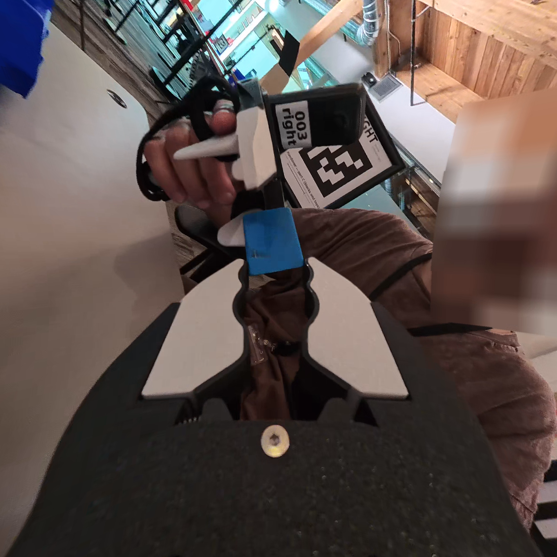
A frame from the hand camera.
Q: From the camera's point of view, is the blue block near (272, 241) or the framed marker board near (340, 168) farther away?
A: The framed marker board is more distant.
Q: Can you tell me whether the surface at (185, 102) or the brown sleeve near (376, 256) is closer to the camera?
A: Should be the surface at (185, 102).
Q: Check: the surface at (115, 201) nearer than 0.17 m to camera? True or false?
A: false
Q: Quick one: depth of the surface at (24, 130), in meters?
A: 0.241 m or so.
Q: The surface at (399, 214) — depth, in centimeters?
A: 423.9 cm.
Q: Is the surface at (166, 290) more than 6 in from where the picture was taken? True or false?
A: true
